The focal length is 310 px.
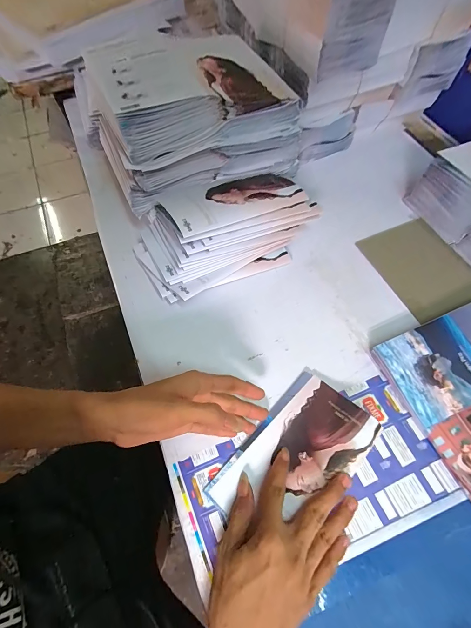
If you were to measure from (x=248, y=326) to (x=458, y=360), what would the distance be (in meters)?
0.248

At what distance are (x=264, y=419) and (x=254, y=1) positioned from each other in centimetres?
63.8

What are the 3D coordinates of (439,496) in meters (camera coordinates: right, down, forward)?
(0.209, 0.188, 0.319)

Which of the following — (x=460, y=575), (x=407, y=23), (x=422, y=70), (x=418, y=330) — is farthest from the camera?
(x=422, y=70)

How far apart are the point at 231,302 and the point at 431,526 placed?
32.2 centimetres

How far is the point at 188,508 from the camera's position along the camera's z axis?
305mm

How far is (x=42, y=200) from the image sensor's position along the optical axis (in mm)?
1703

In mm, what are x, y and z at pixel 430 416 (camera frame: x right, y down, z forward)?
(212, 113, 343)

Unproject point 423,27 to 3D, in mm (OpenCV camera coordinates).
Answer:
(262, -400, 469)

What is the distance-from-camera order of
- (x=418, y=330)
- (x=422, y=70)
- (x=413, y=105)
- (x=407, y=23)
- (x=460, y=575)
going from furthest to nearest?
(x=413, y=105)
(x=422, y=70)
(x=407, y=23)
(x=418, y=330)
(x=460, y=575)

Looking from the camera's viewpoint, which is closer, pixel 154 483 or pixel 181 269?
pixel 181 269

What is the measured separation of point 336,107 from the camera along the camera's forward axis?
0.514 meters

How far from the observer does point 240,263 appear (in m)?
0.426

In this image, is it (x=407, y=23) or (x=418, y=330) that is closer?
(x=418, y=330)

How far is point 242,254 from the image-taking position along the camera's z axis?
1.371 feet

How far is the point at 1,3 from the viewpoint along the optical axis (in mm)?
741

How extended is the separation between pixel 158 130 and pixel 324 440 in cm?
38.4

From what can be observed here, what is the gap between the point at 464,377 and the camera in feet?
1.192

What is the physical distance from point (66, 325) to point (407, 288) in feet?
4.243

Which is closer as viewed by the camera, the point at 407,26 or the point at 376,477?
the point at 376,477

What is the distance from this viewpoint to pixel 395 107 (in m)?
0.570

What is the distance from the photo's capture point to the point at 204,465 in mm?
325

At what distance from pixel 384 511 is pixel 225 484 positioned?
0.163 m
